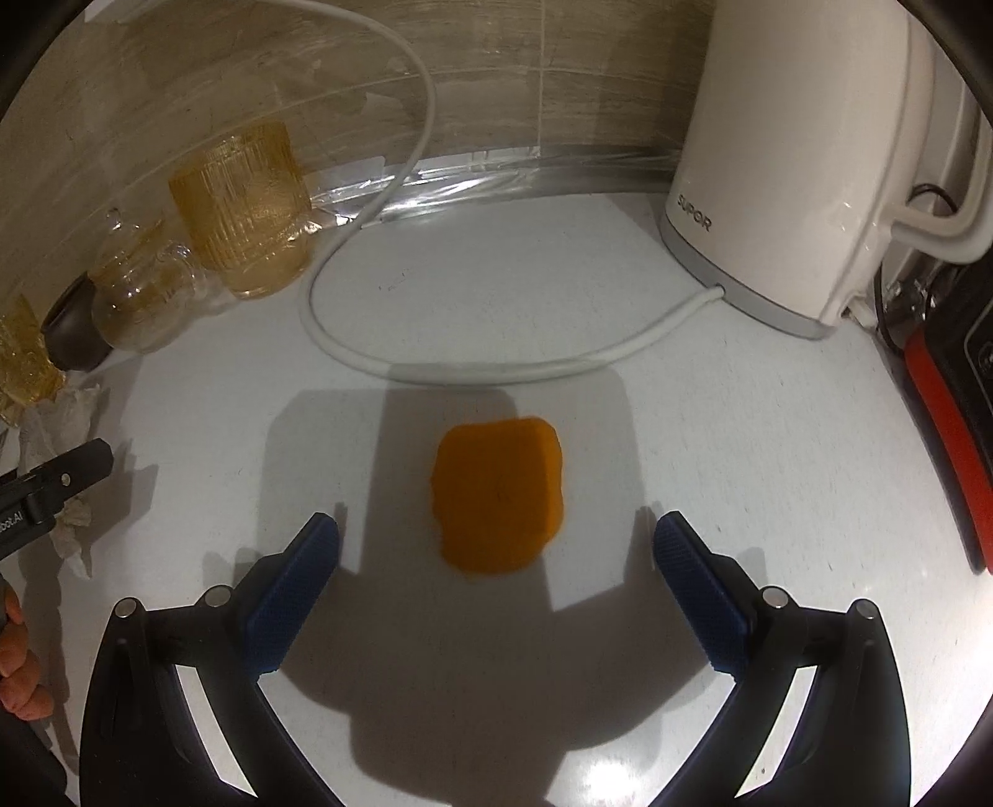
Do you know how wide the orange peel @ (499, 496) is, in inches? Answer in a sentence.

The orange peel @ (499, 496) has a width of 1.6 in.

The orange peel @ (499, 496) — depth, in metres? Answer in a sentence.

Seen from the camera, the orange peel @ (499, 496) lies at a depth of 0.107 m.

